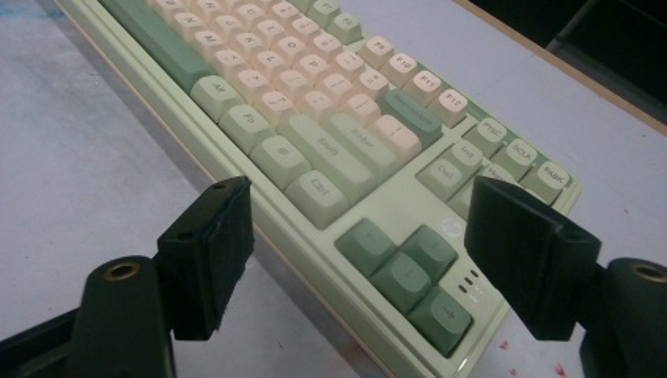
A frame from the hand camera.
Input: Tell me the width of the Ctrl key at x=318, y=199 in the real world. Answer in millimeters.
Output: 21 mm
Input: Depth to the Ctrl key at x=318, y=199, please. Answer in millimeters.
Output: 138 mm
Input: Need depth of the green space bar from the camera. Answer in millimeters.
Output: 172 mm
